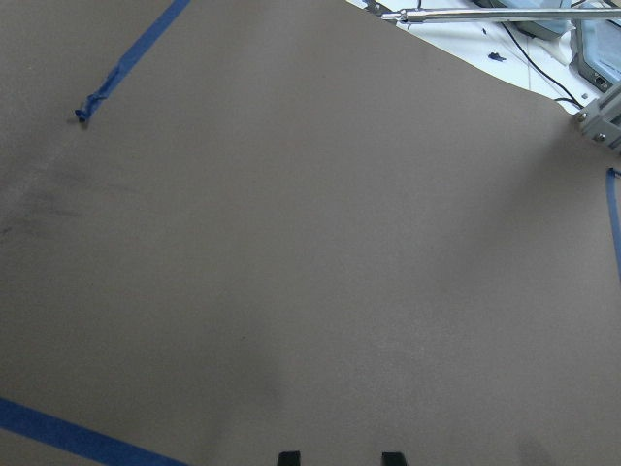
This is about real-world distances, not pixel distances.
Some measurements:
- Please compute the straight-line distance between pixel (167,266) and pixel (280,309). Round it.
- 0.06 m
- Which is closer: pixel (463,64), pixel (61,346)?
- pixel (61,346)
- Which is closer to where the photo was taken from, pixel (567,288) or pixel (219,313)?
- pixel (219,313)
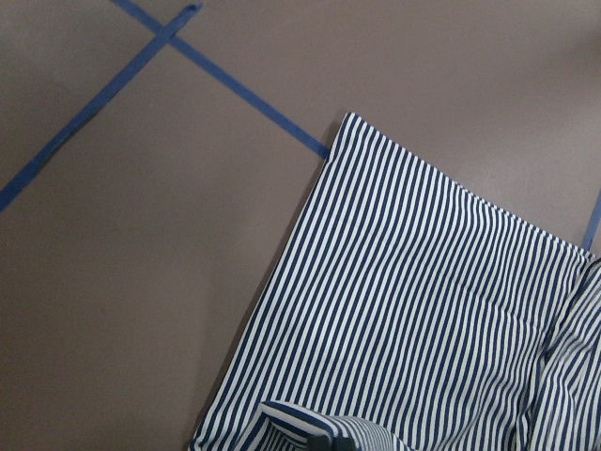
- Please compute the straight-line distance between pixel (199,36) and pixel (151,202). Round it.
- 0.14 m
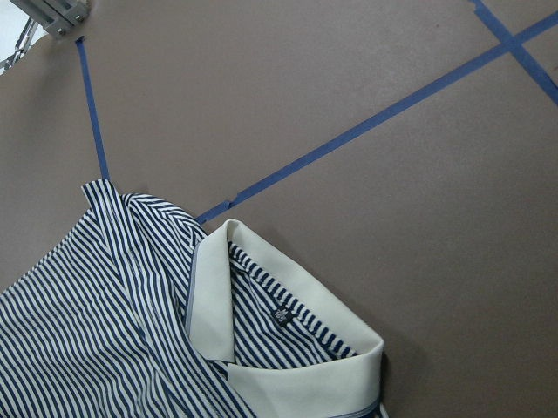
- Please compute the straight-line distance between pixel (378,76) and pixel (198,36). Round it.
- 0.23 m
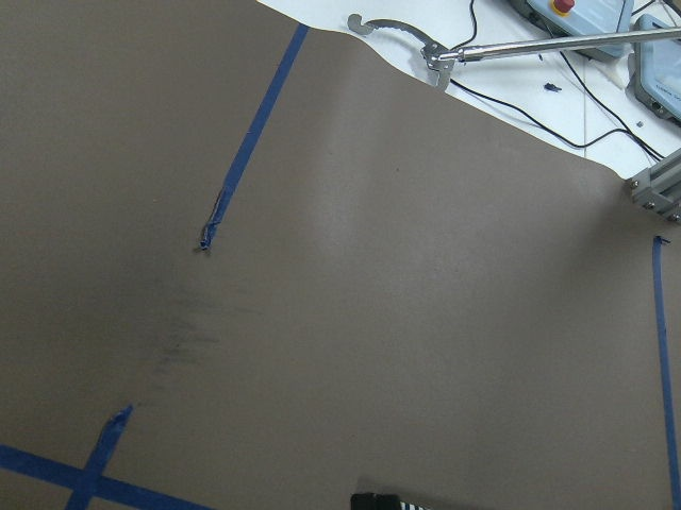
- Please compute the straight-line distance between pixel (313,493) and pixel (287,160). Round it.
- 0.23 m
